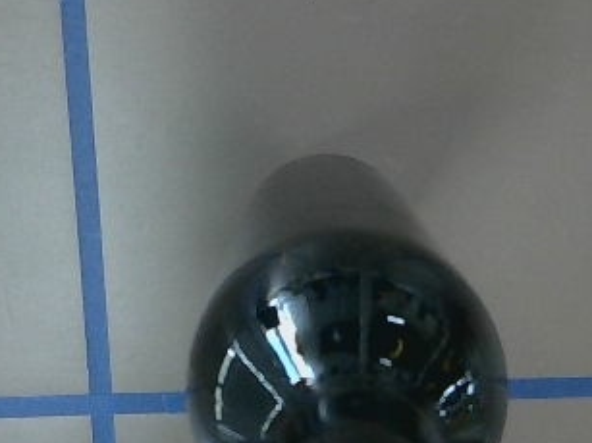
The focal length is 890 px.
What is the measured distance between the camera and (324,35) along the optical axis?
362mm

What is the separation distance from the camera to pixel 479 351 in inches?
7.83

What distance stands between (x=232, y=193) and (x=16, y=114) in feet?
0.313

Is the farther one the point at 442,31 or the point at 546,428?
the point at 546,428

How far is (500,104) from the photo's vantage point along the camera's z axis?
1.215 ft

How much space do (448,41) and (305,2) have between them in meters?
0.061

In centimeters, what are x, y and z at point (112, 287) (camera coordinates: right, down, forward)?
(-7.9, 2.9, 38.8)

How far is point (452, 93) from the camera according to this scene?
369mm

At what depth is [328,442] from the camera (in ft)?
0.522

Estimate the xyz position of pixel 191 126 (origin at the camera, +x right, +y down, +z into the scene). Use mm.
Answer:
(-43, -40, 371)

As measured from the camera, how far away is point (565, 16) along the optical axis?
1.186ft

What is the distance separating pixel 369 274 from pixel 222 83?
7.51 inches

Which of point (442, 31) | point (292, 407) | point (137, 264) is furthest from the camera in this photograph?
point (137, 264)

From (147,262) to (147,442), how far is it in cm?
8.4

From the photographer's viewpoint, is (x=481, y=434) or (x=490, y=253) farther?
(x=490, y=253)

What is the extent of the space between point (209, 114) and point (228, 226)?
4.9 centimetres

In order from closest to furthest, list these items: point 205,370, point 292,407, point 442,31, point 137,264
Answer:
1. point 292,407
2. point 205,370
3. point 442,31
4. point 137,264

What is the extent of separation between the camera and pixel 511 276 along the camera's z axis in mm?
390

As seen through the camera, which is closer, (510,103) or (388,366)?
(388,366)

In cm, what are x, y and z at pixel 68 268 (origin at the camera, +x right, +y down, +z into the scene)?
(-9.8, 2.0, 38.6)

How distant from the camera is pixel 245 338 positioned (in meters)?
0.194

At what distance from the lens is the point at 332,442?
15.9 cm

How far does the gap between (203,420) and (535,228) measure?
0.225m
